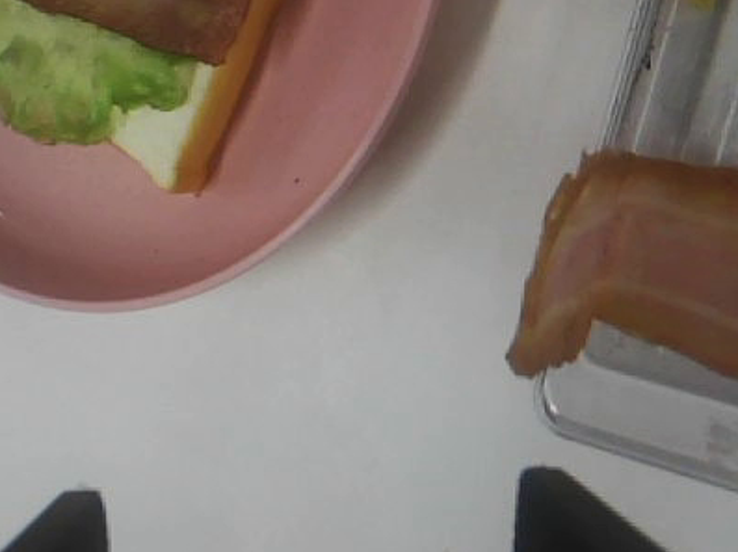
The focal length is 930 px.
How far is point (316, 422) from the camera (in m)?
0.281
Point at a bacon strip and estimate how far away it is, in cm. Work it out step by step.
Pixel: (696, 259)
Endpoints: (665, 345), (668, 163)
Size in the image = √((668 − 665)² + (345 − 163)²) = 182 px
Real size ≈ 4.7 cm
Depth = focal length × real size ÷ size in the image = 930 × 4.7 ÷ 182 = 24.0 cm
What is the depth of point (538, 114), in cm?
25.0
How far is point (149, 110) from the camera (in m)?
0.260
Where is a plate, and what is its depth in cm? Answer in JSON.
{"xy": [60, 225], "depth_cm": 29.1}
